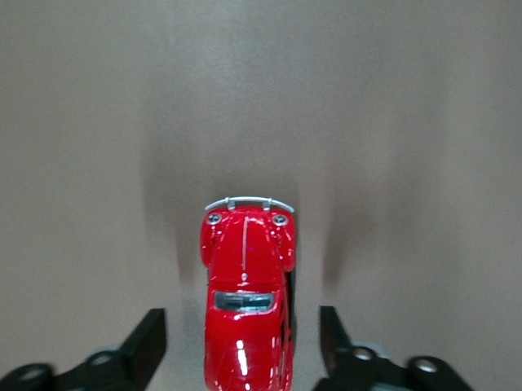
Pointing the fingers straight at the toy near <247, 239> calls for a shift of 0.1 inches to the right and 1.8 inches up.
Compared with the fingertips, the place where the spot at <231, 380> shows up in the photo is lower.
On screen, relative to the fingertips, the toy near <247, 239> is higher.
